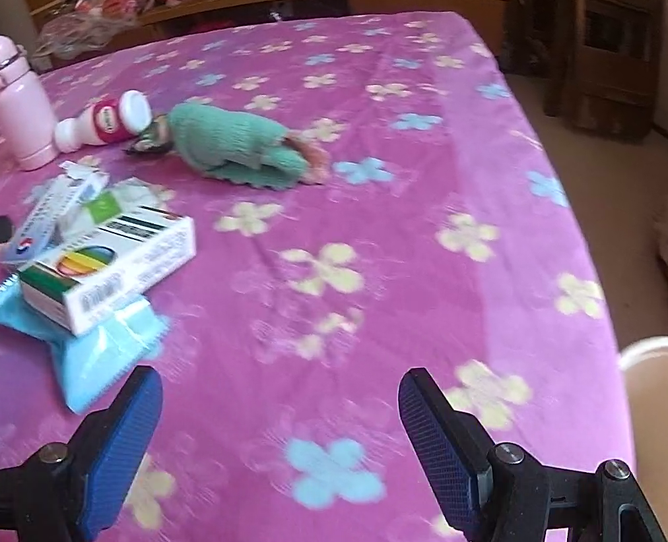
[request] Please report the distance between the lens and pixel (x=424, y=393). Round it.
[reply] Approx. 10 cm
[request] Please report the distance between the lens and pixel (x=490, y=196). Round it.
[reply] Approx. 27 cm
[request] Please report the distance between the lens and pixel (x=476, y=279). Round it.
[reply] Approx. 22 cm
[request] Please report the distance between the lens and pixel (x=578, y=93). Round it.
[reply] Approx. 101 cm
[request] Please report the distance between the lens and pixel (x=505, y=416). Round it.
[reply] Approx. 17 cm
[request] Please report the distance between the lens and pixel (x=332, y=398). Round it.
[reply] Approx. 18 cm
